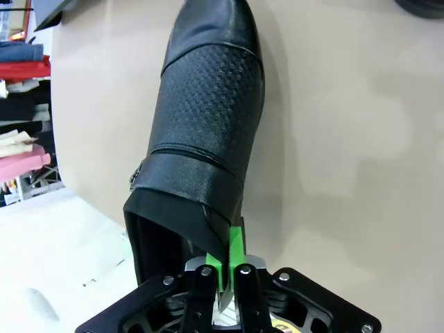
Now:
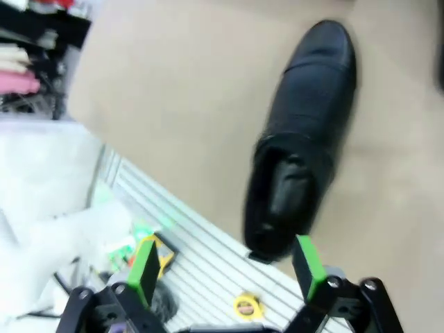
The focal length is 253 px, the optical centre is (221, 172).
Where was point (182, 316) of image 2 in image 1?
out of view
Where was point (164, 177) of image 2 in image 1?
hidden
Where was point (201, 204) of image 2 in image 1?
hidden
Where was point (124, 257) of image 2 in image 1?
hidden
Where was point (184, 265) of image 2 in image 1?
hidden
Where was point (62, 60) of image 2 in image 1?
hidden
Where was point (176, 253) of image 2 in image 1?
hidden
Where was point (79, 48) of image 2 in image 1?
hidden
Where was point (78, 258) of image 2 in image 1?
hidden
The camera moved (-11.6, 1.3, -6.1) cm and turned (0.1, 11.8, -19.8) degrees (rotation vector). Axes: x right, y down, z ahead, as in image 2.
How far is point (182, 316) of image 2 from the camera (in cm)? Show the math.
Same point in image 1: out of view, so can't triangulate
Depth by eye ≈ 57.8 cm
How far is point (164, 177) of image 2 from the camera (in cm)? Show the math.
Same point in image 1: hidden, so can't triangulate
Depth by eye ≈ 38.2 cm
